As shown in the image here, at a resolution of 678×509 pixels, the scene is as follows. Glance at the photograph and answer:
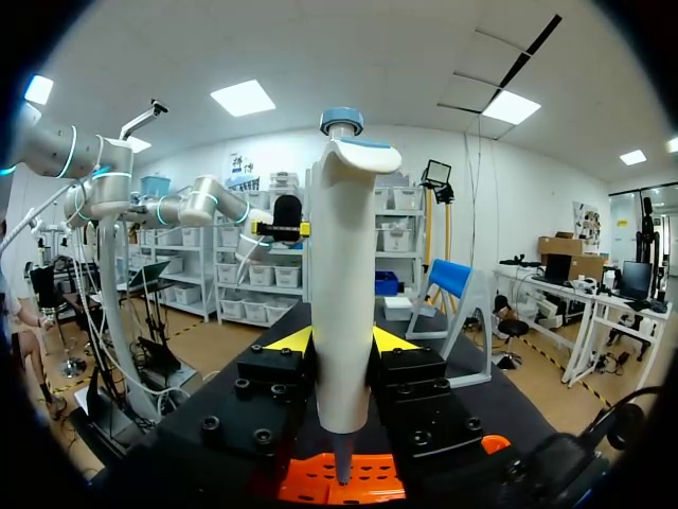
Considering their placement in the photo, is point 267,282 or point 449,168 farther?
point 267,282

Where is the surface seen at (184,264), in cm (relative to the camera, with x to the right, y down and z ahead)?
(-255.1, 25.6, 293.6)

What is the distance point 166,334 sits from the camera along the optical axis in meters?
1.793

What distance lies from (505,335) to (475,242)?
127.6 centimetres

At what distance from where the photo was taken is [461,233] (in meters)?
2.582

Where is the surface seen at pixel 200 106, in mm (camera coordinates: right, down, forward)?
(-1710, -1699, 1863)

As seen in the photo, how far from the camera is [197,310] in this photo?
2.451m

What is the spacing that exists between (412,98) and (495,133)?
1.434 metres

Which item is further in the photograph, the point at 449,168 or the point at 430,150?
the point at 430,150

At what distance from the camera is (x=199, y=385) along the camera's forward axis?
91.8 centimetres

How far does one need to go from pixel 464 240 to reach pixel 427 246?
93.5 centimetres

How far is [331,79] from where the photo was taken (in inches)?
67.80

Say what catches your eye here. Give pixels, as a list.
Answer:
- pipette (344, 298)

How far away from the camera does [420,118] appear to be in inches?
93.25

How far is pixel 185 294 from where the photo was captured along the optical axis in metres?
2.519

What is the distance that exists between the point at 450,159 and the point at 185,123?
12.019 ft

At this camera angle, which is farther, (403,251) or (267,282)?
(267,282)

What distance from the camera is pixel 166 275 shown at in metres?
2.497
